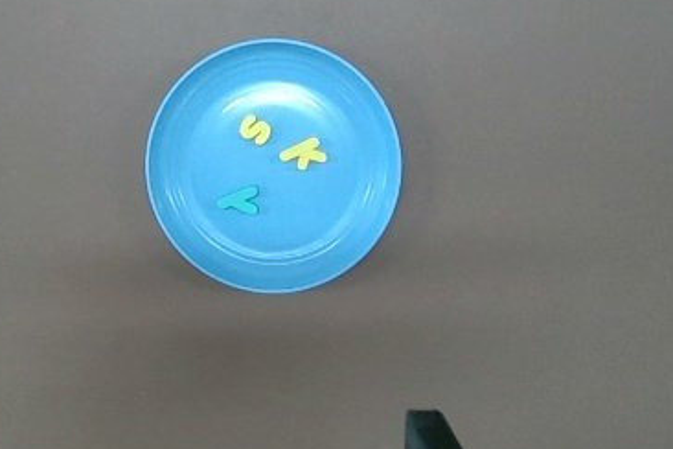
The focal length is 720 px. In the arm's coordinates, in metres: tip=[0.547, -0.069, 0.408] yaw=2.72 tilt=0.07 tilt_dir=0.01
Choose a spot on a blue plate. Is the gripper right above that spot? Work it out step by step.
Blue plate: pixel (271, 144)
Where the gripper would land: (264, 174)
Gap right in the picture ≈ 0.006 m
Gap up in the picture ≈ 0.024 m
Picture right, in the arm's axes = (cos(yaw), sin(yaw)) = (cos(2.72), sin(2.72)) = (-0.912, 0.409)
Picture up, in the arm's axes = (-sin(yaw), cos(yaw)) = (-0.409, -0.912)
Move = gap right · picture right + gap up · picture up = 0.006 · (-0.912, 0.409) + 0.024 · (-0.409, -0.912) = (-0.015, -0.019) m
New position = tip + move = (0.547, -0.069) + (-0.015, -0.019) = (0.532, -0.088) m
Distance to move = √((-0.015)² + (-0.019)²) = 0.024 m
Lined up (within 0.02 m)? 0.024 ≥ 0.02, so no
